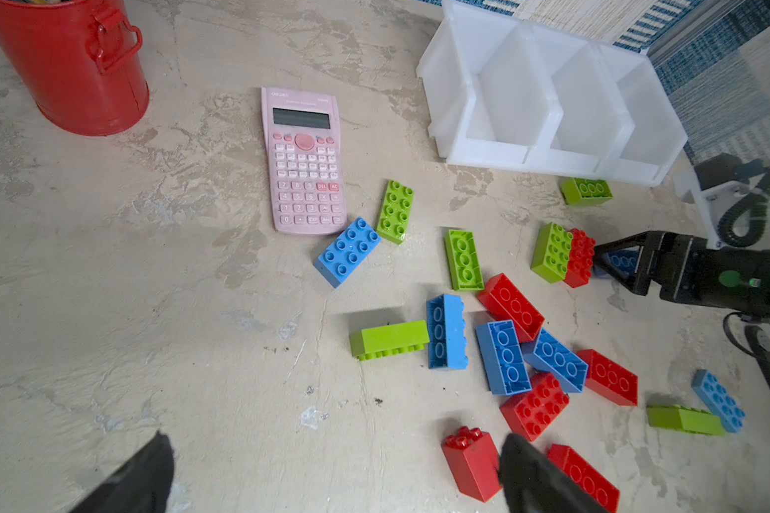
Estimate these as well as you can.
(1) With a left-right mirroring error, which side of the gripper would the blue brick at (505, 368) show up on in the camera image, left or right?
Solution: Left.
(2) Exchanging the red lego at (469, 448) with the pink calculator at (300, 115), does the pink calculator at (300, 115) travel toward the image's left or right side?
Solution: Right.
(3) To come at the red lego at (469, 448) from its side facing away from the gripper, should you approach it from its right or left, in the camera's view?
Solution: Right.
(4) In a NumPy image array indexed as img[row, col] with row 0 at the top, is the row index of the red lego at (469, 448) larger than that of the blue lego at (356, 241)?
Solution: Yes.
